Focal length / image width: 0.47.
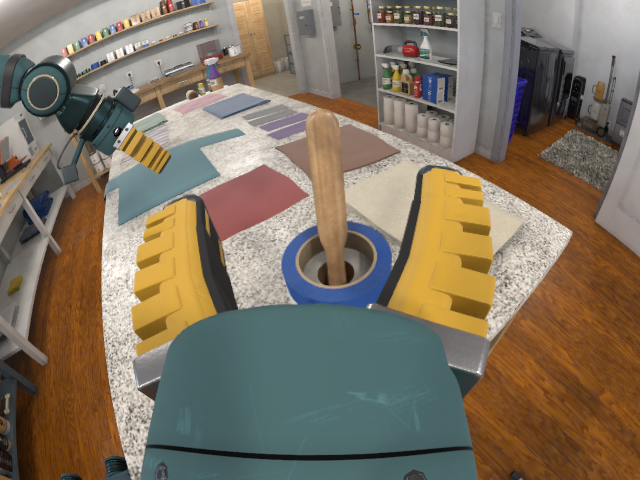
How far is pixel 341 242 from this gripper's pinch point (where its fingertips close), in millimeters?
193

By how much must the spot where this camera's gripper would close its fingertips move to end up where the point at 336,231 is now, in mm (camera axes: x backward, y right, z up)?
(-184, 20, 1)

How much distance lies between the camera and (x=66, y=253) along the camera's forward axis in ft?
6.99

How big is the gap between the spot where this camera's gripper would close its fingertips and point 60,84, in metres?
0.36

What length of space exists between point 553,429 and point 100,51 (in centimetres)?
496.7

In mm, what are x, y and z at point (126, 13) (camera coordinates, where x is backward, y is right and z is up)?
(-2376, -2303, 2695)

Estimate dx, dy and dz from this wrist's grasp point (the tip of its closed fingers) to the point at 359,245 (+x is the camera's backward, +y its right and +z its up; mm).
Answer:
(-215, 47, -14)

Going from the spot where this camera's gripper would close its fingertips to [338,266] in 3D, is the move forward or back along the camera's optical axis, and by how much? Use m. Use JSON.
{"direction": "forward", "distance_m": 0.205}

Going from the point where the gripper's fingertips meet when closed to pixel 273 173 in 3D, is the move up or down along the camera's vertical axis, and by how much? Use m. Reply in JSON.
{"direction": "up", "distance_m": 0.150}

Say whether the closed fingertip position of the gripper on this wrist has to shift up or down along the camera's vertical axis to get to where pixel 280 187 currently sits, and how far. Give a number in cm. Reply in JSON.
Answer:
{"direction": "up", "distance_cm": 10.7}

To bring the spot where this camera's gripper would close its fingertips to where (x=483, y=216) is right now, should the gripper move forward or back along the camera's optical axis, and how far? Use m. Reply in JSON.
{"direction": "back", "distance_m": 0.037}

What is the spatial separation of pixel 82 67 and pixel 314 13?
302.3 cm

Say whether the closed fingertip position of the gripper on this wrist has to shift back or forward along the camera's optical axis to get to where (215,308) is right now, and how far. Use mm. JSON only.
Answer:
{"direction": "back", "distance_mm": 45}

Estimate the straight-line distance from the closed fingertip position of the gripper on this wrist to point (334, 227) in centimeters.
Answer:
18.3

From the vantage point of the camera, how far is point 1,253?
1722mm

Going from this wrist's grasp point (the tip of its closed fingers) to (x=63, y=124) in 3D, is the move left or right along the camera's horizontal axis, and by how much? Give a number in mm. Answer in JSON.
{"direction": "left", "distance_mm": 314}

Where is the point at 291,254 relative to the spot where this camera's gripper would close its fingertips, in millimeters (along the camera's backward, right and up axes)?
(-197, -26, -23)

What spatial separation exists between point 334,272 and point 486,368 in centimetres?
115.5

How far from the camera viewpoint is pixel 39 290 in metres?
1.81

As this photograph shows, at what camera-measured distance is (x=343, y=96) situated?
13.053 feet
